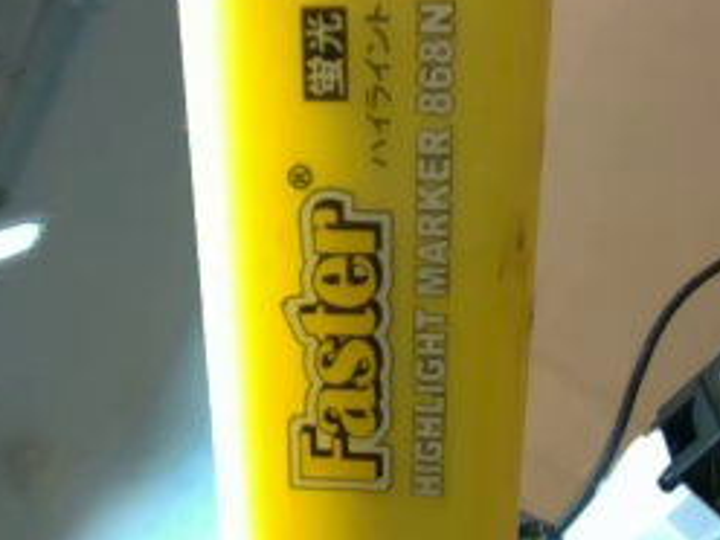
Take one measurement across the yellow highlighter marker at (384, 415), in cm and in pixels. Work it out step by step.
True size: about 2.4 cm
Endpoints: (213, 415), (521, 415)
Size in the image = 521 - 213 = 308 px
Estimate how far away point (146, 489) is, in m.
4.44
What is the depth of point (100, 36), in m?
3.91
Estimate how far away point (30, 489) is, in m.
4.49
